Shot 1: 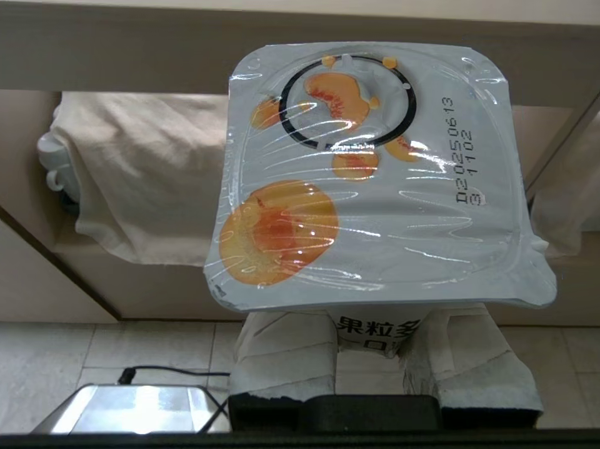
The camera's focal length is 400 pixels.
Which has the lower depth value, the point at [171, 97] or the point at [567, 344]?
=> the point at [171, 97]
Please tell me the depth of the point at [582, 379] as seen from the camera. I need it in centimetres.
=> about 106.3 cm
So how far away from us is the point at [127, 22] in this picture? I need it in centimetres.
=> about 38.5 cm
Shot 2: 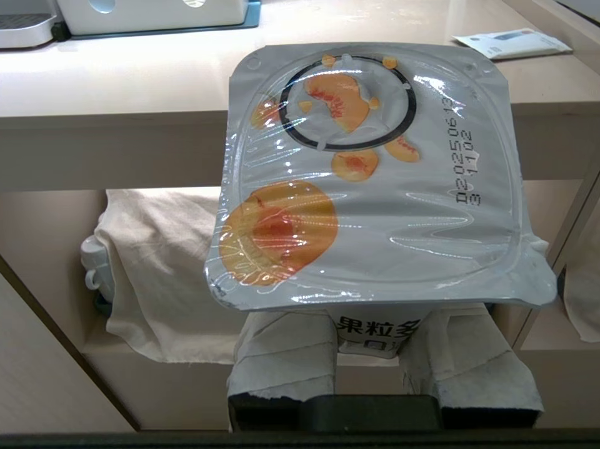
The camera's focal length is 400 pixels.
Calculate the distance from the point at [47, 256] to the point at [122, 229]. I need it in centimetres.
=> about 12.8 cm
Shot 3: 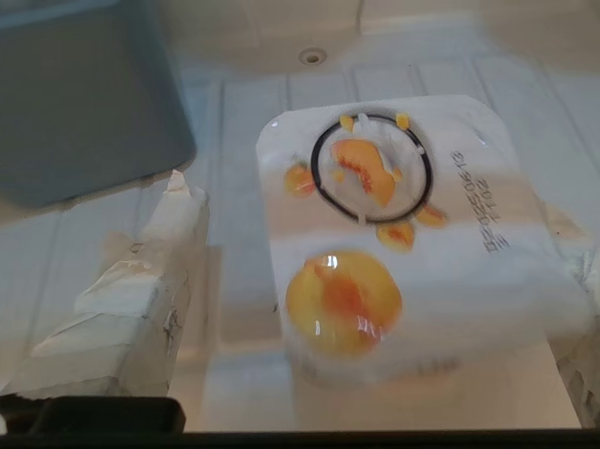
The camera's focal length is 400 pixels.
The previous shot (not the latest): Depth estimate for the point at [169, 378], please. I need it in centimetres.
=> about 84.9 cm
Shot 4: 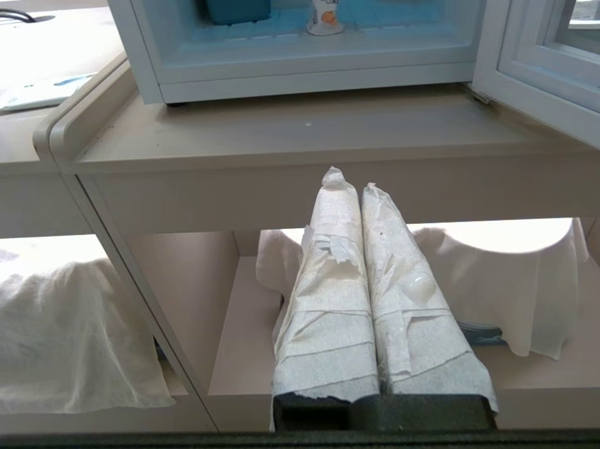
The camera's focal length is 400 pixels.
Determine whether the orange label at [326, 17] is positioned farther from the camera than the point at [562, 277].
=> no
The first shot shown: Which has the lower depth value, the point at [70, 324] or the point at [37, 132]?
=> the point at [37, 132]
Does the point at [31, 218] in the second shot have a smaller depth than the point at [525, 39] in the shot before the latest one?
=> no
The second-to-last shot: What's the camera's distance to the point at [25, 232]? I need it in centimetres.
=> about 28.3 cm
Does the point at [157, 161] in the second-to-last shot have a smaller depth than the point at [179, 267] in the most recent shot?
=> yes
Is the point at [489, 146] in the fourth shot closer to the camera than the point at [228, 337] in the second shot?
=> yes
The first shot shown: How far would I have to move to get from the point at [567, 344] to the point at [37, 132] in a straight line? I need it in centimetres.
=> about 137.5 cm
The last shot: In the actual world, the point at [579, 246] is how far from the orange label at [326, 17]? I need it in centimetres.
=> about 57.0 cm
